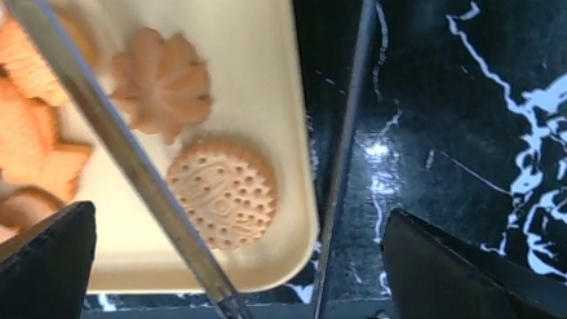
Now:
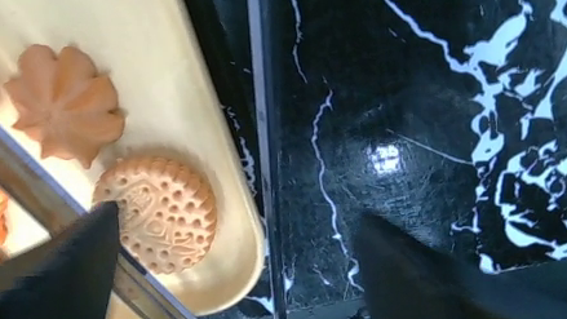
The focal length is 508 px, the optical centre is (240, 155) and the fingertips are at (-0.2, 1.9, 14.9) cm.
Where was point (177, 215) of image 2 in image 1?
[244, 198]
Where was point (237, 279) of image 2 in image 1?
[280, 265]
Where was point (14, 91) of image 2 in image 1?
[120, 65]
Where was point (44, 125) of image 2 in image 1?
[143, 100]
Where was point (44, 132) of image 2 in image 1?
[141, 106]
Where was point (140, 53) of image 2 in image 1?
[239, 50]
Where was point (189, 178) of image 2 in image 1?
[261, 167]
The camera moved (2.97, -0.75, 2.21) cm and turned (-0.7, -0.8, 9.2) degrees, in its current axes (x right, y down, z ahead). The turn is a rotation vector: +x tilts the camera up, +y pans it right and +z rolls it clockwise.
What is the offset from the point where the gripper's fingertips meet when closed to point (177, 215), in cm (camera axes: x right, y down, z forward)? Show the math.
Match in image 1: (244, 198)
Lens distortion: small
With the camera's turn undone = (244, 198) rotated by (0.7, 0.8, -9.2) degrees = (257, 190)
Disparity in x = 257 - 177 = 80 px
Pixels from centre = 257 - 240 = 17 px
Depth = (focal length * move right - pixels from centre * move ahead) / disparity = (508 * 2.97 - 17 * 2.21) / 80 = (1508.76 - 37.57) / 80 = 1471.19 / 80 = 18.4 cm
Right of the camera = (x - centre x) * depth / focal length = (177 - 240) * 18.4 / 508 = -2.3 cm
Down from the camera = (y - centre y) * depth / focal length = (215 - 155) * 18.4 / 508 = 2.2 cm
Offset = (right, down, depth) - fingertips = (-2.3, 2.2, 18.4) - (-0.2, 1.9, 14.9) = (-2.1, 0.3, 3.5) cm
Is that point where the fingertips would close? no
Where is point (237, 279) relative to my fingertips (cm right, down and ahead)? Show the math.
Match in image 1: (280, 265)
Lens distortion: small
With the camera's turn undone = (280, 265) rotated by (0.7, 0.8, -9.2) degrees = (304, 250)
Disparity in x = 304 - 237 = 67 px
Pixels from centre = 304 - 240 = 64 px
Depth = (focal length * move right - pixels from centre * move ahead) / disparity = (508 * 2.97 - 64 * 2.21) / 67 = (1508.76 - 141.44) / 67 = 1367.32 / 67 = 20.4 cm
Right of the camera = (x - centre x) * depth / focal length = (237 - 240) * 20.4 / 508 = -0.1 cm
Down from the camera = (y - centre y) * depth / focal length = (279 - 155) * 20.4 / 508 = 5.0 cm
Offset = (right, down, depth) - fingertips = (-0.1, 5.0, 20.4) - (-0.2, 1.9, 14.9) = (0.1, 3.1, 5.5) cm
Is that point where the fingertips would close? no
